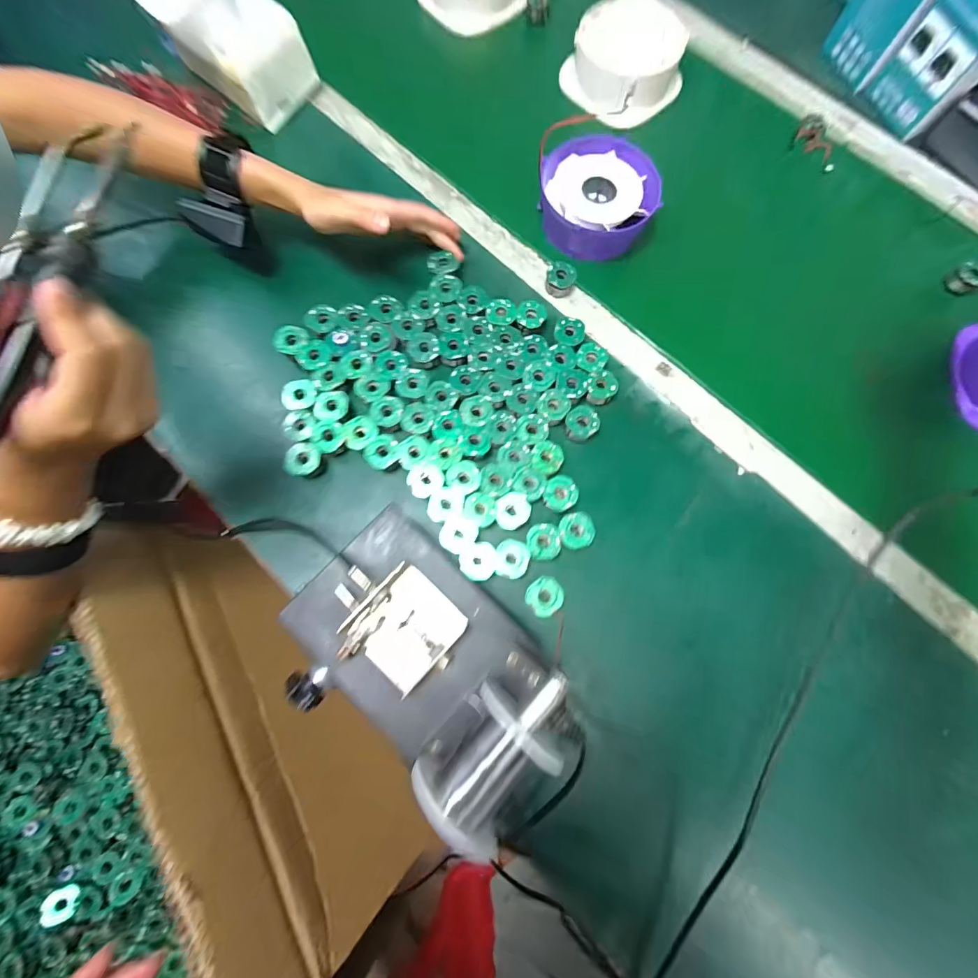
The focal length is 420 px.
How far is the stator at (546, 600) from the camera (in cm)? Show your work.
Edges: (533, 581), (557, 612)
True span ~ 3.5 cm
Span in pixels = sqrt((557 - 533)**2 + (612 - 581)**2) = 39 px
Depth = focal length * true span / span in pixels = 420 * 3.5 / 39 = 37.7 cm
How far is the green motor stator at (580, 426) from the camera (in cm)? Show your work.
Edges: (582, 404), (582, 442)
True span ~ 3.7 cm
Span in pixels = 442 - 404 = 38 px
Depth = focal length * true span / span in pixels = 420 * 3.7 / 38 = 40.9 cm
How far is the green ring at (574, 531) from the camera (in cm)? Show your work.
Edges: (576, 511), (576, 550)
True span ~ 3.6 cm
Span in pixels = 550 - 511 = 39 px
Depth = focal length * true span / span in pixels = 420 * 3.6 / 39 = 38.8 cm
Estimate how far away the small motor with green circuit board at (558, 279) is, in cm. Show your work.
Edges: (560, 261), (560, 298)
True span ~ 4.1 cm
Span in pixels = 298 - 261 = 37 px
Depth = focal length * true span / span in pixels = 420 * 4.1 / 37 = 46.5 cm
